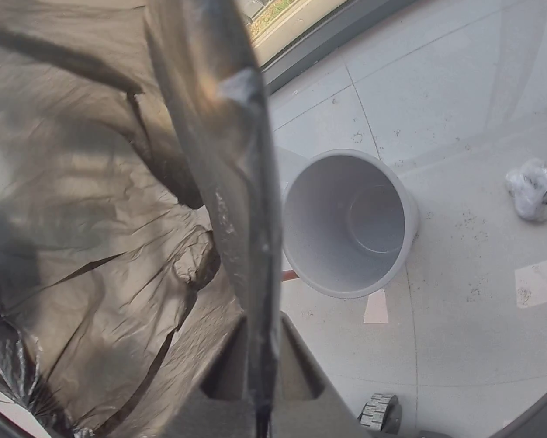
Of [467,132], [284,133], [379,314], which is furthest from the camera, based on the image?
[284,133]

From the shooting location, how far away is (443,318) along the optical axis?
1.361ft

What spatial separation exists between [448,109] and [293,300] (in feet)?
2.146

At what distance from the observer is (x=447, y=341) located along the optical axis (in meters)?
0.403

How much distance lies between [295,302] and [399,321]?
12.05 inches

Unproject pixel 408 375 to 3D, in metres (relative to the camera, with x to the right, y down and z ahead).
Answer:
(0.331, 0.389, 0.453)

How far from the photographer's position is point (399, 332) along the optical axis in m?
0.480

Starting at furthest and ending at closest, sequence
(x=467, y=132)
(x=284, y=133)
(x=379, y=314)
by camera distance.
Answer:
(x=284, y=133)
(x=379, y=314)
(x=467, y=132)

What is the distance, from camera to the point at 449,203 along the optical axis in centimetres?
41.0

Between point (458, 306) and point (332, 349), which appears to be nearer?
point (458, 306)

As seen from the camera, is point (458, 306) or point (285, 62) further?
point (285, 62)

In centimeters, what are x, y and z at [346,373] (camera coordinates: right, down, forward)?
(20.6, 43.6, 56.3)

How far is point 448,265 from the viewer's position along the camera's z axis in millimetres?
414

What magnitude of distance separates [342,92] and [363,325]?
24.67 inches

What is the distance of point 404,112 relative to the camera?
457 mm

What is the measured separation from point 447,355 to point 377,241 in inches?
12.47

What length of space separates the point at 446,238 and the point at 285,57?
2.275ft

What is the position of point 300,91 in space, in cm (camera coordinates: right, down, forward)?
(9.0, -40.6, 65.8)

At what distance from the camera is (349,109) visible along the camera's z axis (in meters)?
0.551

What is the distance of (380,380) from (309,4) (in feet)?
3.384

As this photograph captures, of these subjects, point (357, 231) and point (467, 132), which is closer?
point (467, 132)

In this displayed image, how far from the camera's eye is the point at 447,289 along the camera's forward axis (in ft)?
1.354

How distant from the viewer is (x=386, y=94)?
0.479 m
